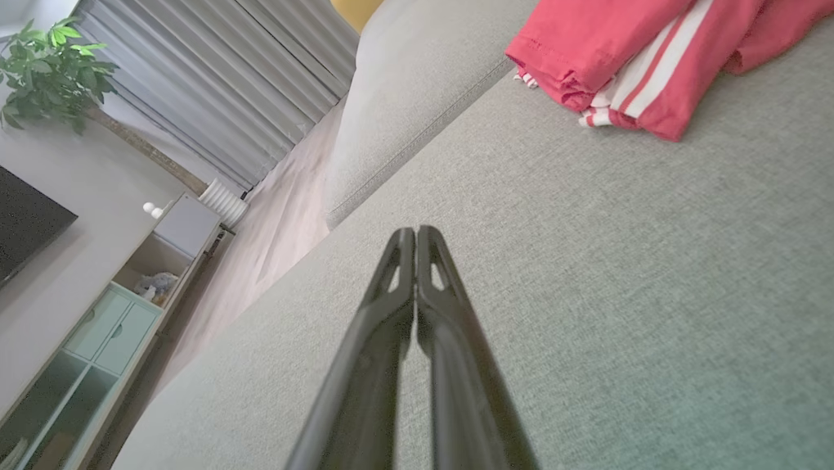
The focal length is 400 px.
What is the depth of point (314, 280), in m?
0.385
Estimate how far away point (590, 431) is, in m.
0.140
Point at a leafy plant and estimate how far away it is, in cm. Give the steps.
Pixel: (53, 71)
Endpoints: (49, 118), (56, 23)
Span in the image = sqrt((56 - 49)^2 + (118 - 23)^2) = 95 px
Physical span: about 65.0 cm
Distance = focal length * physical span / span in the image = 400 * 65.0 / 95 = 273.7 cm
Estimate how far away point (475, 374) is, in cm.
6.2
